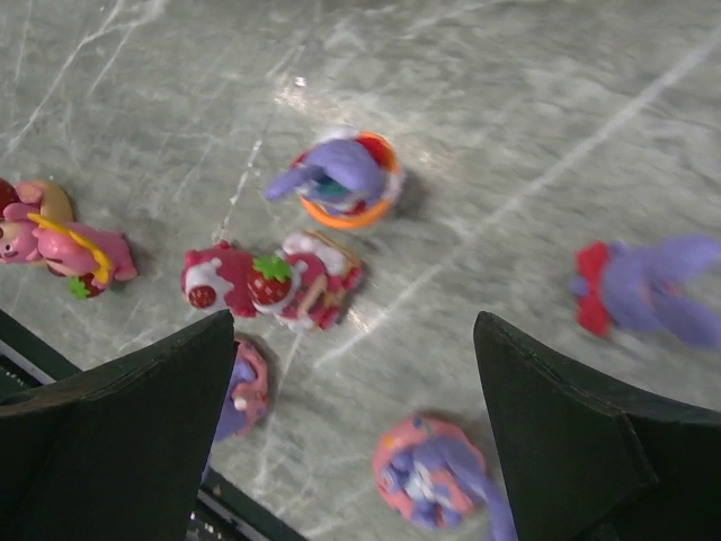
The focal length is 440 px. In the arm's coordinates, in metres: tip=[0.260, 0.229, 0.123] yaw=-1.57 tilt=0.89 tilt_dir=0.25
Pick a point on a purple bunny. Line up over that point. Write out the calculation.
Purple bunny: at (626, 286)
Going straight down, the gripper lands at: (418, 296)
Error right in the image ≈ 0.097 m
Error up in the image ≈ 0.010 m
Image right, in the arm's axes = (cos(yaw), sin(yaw)) = (cos(-1.57), sin(-1.57)) = (0.001, -1.000)
Image up, in the arm's axes = (-sin(yaw), cos(yaw)) = (1.000, 0.001)
Move = error right × image right + error up × image up = 0.097 × (0.001, -1.000) + 0.010 × (1.000, 0.001) = (0.010, -0.097) m
Target = tip + move = (0.260, 0.229) + (0.010, -0.097) = (0.270, 0.132) m
Length of the move = √(0.010² + (-0.097)²) = 0.098 m
Already lined up (within 0.02 m)? 0.098 ≥ 0.02, so no
